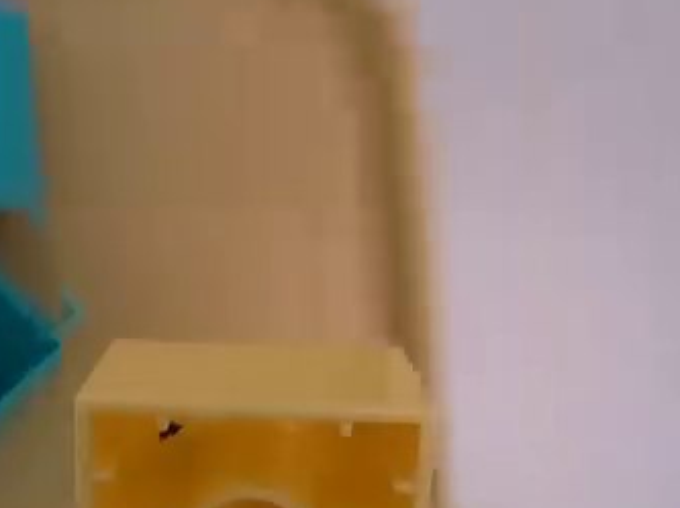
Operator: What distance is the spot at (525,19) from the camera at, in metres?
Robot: 0.135 metres.
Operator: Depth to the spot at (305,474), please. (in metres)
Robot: Roughly 0.075 metres.
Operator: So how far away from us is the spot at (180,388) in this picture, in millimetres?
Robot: About 75 millimetres.
